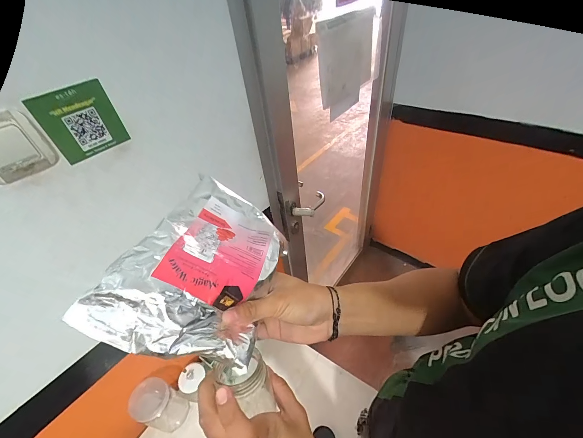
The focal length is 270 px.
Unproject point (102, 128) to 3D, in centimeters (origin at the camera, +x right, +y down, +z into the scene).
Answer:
(-30.5, -14.6, 43.0)

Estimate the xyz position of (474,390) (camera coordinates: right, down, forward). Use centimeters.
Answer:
(19.0, 17.8, 27.8)

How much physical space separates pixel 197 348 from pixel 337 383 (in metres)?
0.638

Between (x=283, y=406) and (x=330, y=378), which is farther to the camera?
(x=330, y=378)

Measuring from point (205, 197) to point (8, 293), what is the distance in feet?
1.378

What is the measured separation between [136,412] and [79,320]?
56.7cm

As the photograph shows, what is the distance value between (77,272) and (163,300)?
0.395m

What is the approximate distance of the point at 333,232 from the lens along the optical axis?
2.100 m

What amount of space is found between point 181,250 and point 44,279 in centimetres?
39.8

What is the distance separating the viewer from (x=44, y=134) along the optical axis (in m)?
0.379

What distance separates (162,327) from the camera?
262mm

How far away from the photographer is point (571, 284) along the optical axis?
0.731ft

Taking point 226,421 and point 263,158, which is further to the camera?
point 263,158

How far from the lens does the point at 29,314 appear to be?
1.620ft

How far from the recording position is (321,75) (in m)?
0.814

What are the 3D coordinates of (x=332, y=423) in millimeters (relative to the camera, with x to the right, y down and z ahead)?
(105, 529, 689)

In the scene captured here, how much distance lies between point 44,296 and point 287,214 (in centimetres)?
64.2

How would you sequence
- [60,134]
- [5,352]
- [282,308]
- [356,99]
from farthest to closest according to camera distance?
[356,99] > [5,352] > [60,134] > [282,308]

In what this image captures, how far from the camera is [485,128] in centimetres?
125.4

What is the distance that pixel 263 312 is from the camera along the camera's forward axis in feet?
1.021

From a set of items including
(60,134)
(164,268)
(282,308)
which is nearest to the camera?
(164,268)

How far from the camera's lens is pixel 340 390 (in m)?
0.748
